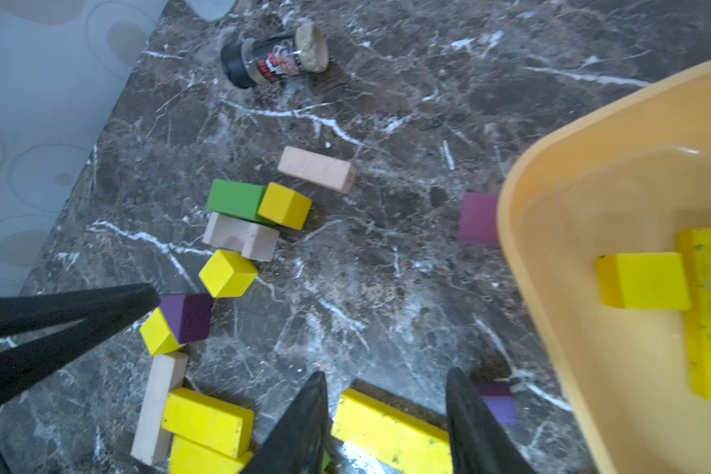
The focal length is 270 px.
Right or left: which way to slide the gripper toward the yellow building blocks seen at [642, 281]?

right

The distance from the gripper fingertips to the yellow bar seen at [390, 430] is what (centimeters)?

13.0 cm

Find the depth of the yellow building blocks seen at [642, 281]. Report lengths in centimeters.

15.2 cm

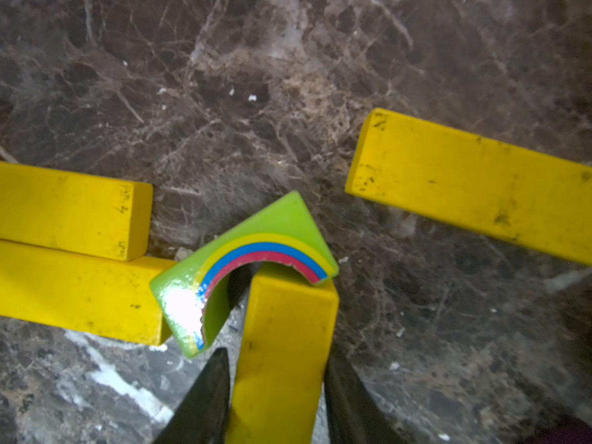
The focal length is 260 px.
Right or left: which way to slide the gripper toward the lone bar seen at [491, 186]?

right

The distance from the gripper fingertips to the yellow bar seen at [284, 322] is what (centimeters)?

2.2 cm

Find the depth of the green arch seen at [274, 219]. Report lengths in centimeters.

8.1 cm

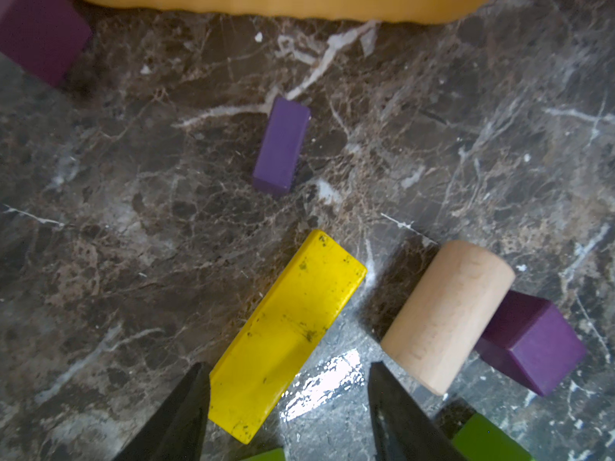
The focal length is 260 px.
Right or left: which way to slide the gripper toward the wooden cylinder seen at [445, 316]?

right

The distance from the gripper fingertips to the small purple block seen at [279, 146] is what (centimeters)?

7.9 cm

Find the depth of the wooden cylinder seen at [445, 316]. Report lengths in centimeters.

10.8 cm

